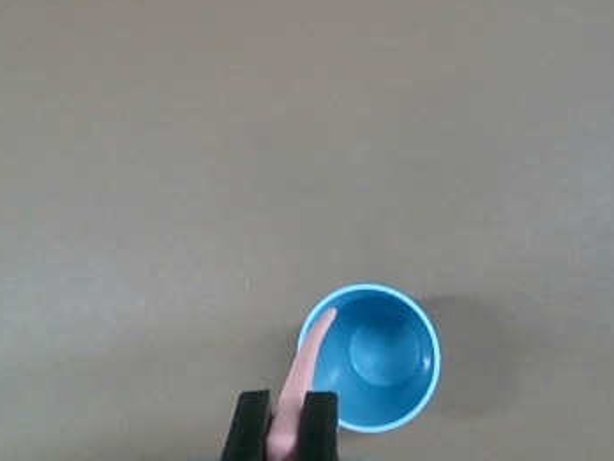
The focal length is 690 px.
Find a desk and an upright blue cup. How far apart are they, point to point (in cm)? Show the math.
Desk: pixel (558, 73), depth ≈ 49.3 cm
Upright blue cup: pixel (373, 359), depth ≈ 44.6 cm
Offset across the image ≈ 23.8 cm
Depth offset = 49.3 − 44.6 = 4.7 cm
Total distance = √(offset across the image² + depth offset²) = √(23.8² + 4.7²) = 24.3 cm
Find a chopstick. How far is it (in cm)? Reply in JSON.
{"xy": [299, 396], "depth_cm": 16.3}
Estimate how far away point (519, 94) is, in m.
0.495
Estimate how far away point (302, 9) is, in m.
0.536
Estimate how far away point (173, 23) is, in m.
0.552
